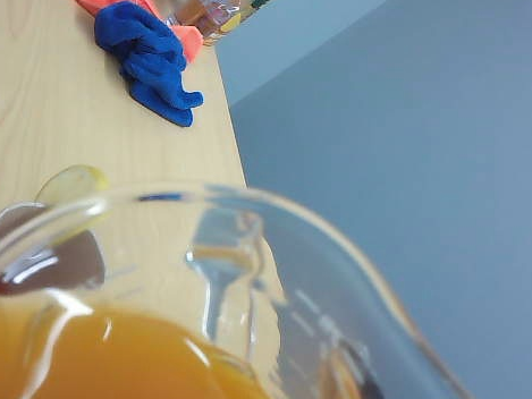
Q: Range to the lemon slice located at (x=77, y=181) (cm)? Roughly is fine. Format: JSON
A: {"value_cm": 30}
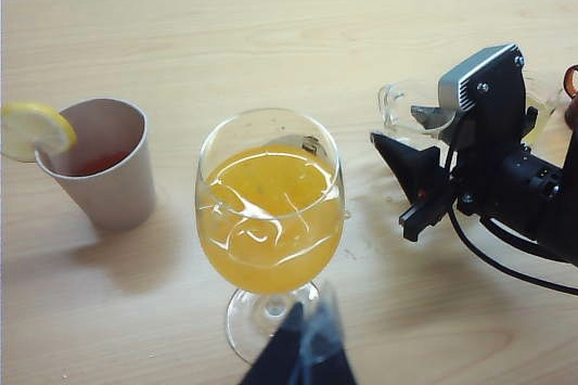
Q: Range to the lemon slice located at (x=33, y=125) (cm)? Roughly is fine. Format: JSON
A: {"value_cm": 34}
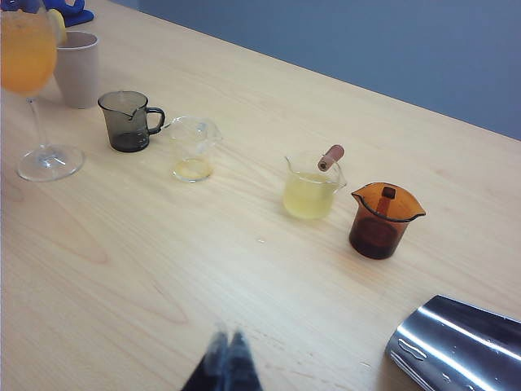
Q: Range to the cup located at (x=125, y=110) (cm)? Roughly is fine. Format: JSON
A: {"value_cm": 49}
